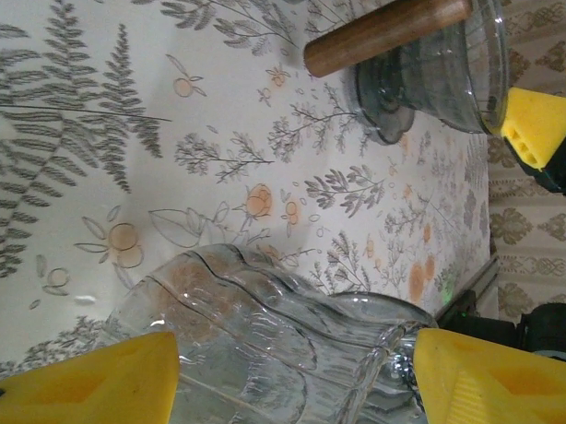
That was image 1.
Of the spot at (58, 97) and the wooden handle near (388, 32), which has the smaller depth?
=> the spot at (58, 97)
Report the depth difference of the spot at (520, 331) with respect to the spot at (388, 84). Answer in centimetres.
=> 12.6 centimeters
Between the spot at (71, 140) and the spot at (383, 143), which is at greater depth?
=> the spot at (383, 143)
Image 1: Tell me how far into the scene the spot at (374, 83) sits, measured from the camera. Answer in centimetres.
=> 25.8 centimeters
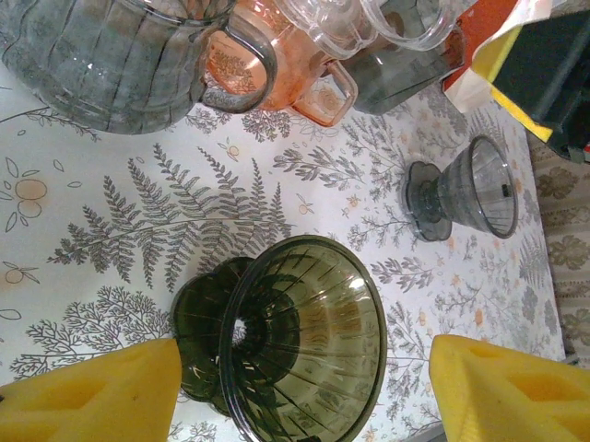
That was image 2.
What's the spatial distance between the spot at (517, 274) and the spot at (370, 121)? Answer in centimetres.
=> 37.5 centimeters
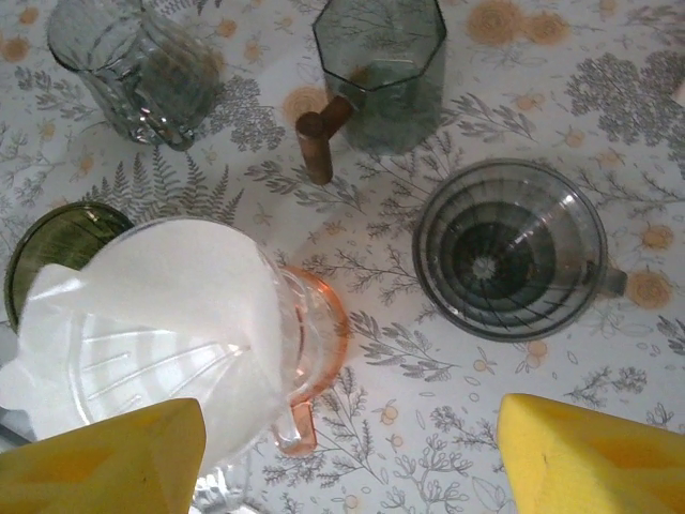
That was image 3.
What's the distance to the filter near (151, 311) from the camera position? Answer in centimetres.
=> 19.1 centimeters
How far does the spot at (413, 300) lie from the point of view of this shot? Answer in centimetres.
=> 31.9 centimeters
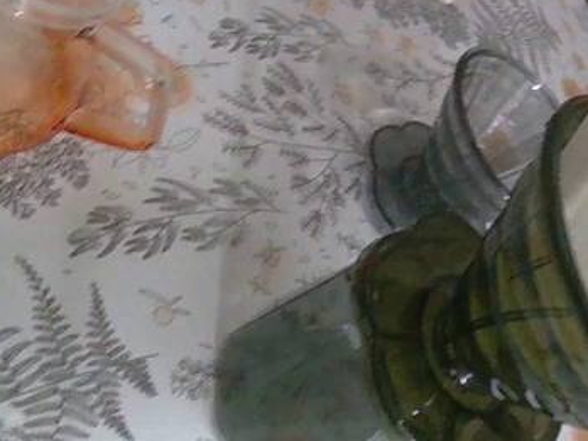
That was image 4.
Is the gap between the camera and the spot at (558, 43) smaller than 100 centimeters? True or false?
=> true
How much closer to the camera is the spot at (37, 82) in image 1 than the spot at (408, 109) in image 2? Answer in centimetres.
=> 32.2 centimeters
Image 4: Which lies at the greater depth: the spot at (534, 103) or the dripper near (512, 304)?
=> the spot at (534, 103)
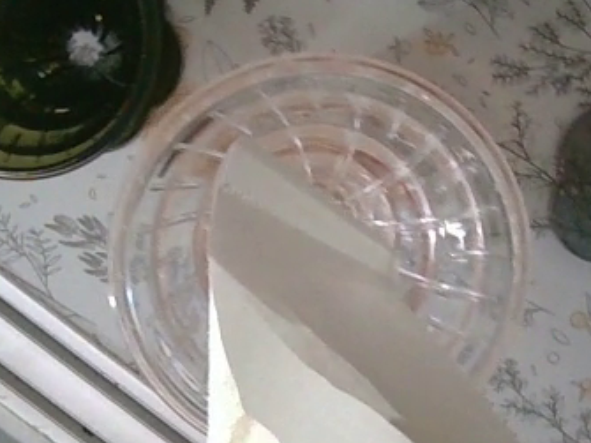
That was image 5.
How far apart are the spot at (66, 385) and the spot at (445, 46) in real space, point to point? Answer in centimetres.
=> 25.3 centimeters
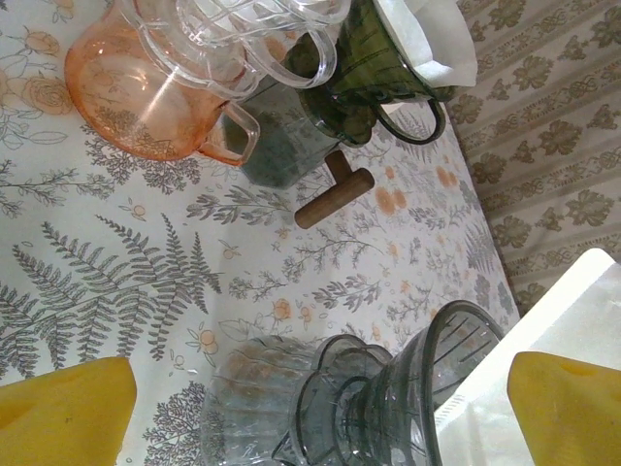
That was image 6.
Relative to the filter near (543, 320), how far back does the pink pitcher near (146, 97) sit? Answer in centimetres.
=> 15.2 centimeters
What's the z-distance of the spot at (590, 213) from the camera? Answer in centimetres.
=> 67.0 centimeters
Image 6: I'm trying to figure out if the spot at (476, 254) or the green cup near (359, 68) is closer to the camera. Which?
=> the green cup near (359, 68)
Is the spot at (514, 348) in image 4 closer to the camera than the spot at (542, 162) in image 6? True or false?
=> true
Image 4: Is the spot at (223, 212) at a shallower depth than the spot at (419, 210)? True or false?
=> true
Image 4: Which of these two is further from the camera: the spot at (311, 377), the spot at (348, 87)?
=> the spot at (348, 87)
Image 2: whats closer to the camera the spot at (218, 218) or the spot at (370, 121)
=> the spot at (218, 218)
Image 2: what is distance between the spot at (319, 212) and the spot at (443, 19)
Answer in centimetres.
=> 16.9 centimeters
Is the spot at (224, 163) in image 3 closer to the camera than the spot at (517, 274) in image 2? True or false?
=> true
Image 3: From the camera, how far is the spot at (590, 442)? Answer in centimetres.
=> 6.9 centimeters
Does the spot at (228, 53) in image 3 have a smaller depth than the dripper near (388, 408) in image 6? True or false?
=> false
